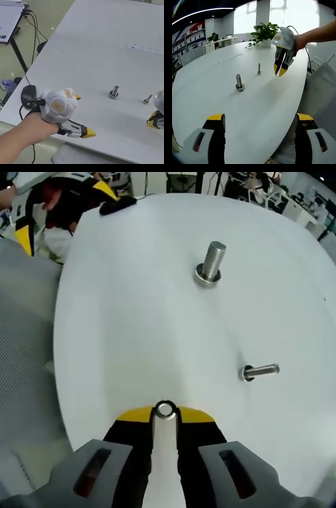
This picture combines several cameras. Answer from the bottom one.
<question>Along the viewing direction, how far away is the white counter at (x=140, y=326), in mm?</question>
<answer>approximately 166 mm</answer>
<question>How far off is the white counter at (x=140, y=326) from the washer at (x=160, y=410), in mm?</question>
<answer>approximately 93 mm</answer>
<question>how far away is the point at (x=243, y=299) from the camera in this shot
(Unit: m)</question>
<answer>approximately 0.180 m</answer>
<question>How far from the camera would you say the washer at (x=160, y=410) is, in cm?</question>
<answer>approximately 11.9 cm</answer>
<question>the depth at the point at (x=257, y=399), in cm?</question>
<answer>approximately 14.4 cm</answer>
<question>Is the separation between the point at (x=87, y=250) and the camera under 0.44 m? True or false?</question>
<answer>true</answer>
